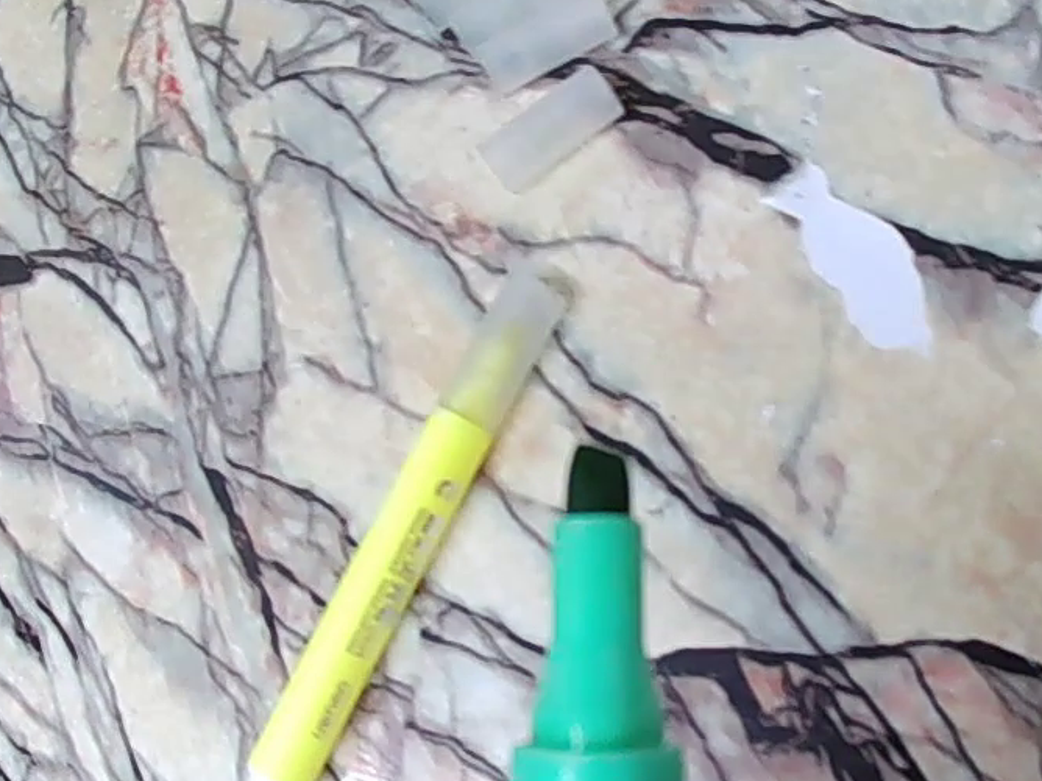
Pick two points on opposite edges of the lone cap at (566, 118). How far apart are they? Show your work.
True size ~ 3.8 cm
Opposite edges: (495, 175), (609, 84)
Size in pixels = sqrt((609 - 495)**2 + (175 - 84)**2) = 146 px
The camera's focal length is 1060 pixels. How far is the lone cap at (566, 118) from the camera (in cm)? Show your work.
Distance from the camera = focal length * true size / size in pixels = 1060 * 3.8 / 146 = 27.6 cm
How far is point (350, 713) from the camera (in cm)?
22.1
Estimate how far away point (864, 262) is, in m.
0.228
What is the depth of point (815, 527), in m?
0.212
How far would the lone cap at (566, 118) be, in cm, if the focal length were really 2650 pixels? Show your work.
Distance from the camera = focal length * true size / size in pixels = 2650 * 3.8 / 146 = 69.0 cm
